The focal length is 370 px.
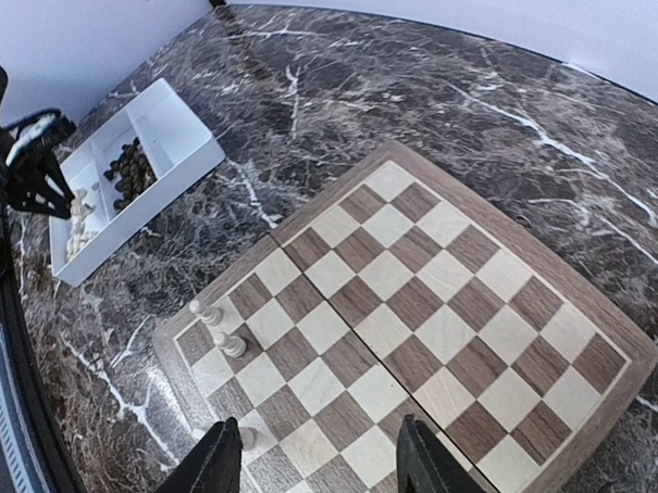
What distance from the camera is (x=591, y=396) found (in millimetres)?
181

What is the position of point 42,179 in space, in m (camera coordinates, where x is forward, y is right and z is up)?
(0.347, -0.338, 0.081)

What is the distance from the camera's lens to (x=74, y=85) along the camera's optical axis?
0.664m

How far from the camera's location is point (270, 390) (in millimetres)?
246

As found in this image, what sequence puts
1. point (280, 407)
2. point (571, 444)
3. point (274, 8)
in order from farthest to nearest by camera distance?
1. point (274, 8)
2. point (280, 407)
3. point (571, 444)

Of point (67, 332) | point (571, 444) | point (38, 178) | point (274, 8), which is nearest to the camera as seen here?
point (571, 444)

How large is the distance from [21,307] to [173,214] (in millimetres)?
309

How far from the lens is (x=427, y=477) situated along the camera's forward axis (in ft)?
0.229

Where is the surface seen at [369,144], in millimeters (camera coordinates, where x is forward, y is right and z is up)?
(370, 41, 104)

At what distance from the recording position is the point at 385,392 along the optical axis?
224 mm

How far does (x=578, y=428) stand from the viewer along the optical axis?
0.175 m

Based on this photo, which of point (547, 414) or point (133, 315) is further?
point (133, 315)

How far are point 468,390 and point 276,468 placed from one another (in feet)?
0.440

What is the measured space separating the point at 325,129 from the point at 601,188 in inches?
11.43

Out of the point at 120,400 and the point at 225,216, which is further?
the point at 225,216

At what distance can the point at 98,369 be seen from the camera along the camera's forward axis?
1.067ft

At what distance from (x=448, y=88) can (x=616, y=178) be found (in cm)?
20.7

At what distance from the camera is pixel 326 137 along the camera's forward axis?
0.393 metres

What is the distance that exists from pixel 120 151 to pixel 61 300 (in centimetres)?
25.6

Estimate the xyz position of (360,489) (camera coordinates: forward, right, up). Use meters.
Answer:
(0.196, 0.021, -0.149)

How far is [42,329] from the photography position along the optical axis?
38.2 cm

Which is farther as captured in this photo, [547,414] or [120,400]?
[120,400]

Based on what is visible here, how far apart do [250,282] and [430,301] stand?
0.462 ft
